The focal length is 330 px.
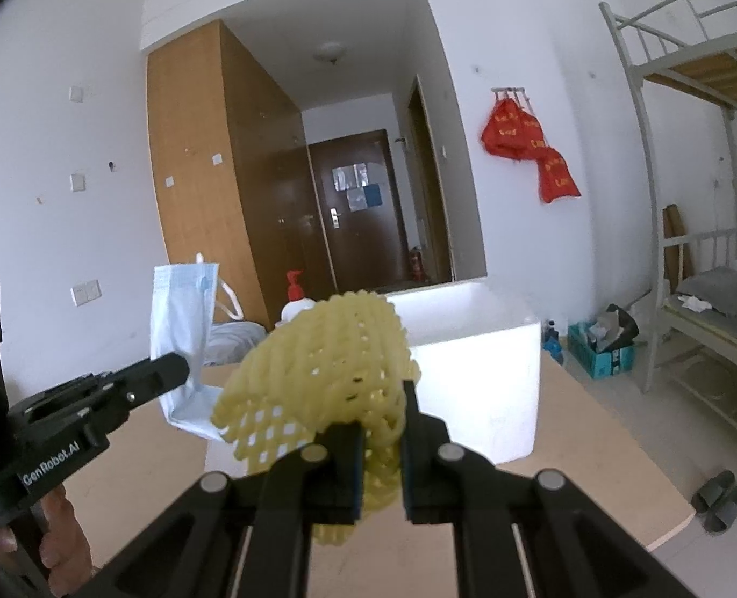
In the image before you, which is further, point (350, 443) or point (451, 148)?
point (451, 148)

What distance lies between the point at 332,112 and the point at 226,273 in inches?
118.65

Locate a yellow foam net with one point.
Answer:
(325, 368)

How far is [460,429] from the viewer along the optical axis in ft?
0.934

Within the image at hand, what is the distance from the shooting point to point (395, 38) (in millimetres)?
2178

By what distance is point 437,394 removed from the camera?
0.901 ft

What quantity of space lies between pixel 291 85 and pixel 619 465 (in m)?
3.691

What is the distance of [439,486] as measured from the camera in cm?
6.9

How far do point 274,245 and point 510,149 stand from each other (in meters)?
1.614

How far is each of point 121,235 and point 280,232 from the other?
1223 mm

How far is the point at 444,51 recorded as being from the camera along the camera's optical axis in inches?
52.94

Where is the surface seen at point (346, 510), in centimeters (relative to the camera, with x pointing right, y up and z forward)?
(-0.5, -4.7, 6.2)

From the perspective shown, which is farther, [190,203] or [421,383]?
[190,203]

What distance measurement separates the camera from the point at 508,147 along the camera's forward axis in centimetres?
140.7

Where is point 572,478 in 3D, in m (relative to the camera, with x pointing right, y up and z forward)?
(0.201, -0.178, 0.245)

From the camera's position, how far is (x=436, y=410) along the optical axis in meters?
0.280

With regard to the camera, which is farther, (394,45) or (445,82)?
(394,45)

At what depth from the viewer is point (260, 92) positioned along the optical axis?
218.4cm

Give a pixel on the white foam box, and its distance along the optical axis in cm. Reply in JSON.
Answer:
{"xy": [476, 368], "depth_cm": 26.5}
